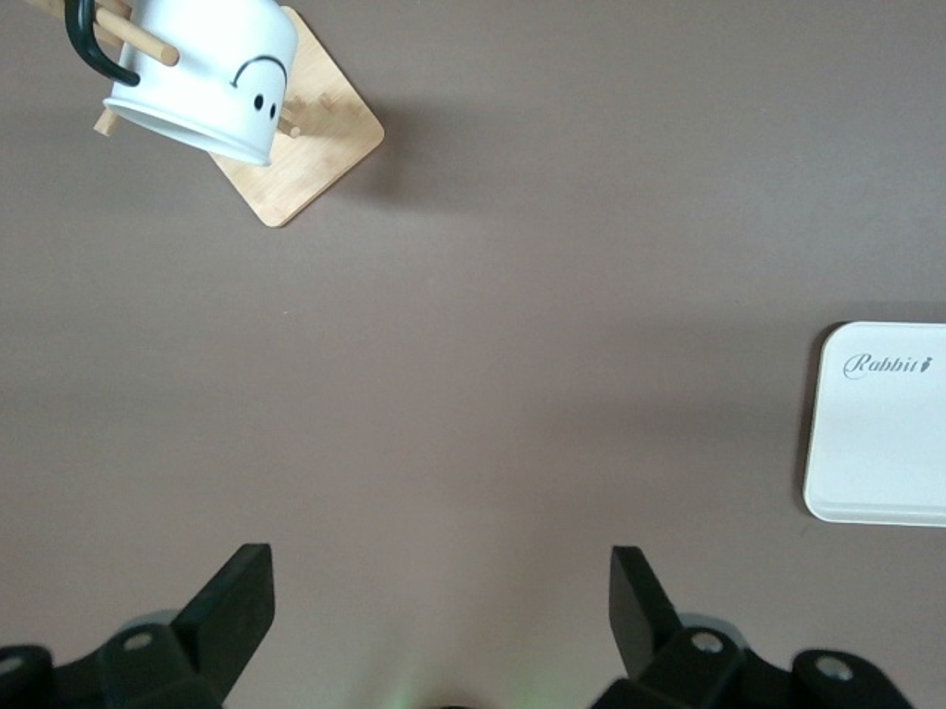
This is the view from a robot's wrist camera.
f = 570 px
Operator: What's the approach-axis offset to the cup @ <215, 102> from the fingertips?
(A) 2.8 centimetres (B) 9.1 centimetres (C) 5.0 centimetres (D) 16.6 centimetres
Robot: D
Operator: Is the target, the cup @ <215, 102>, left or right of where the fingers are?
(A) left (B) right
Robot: A
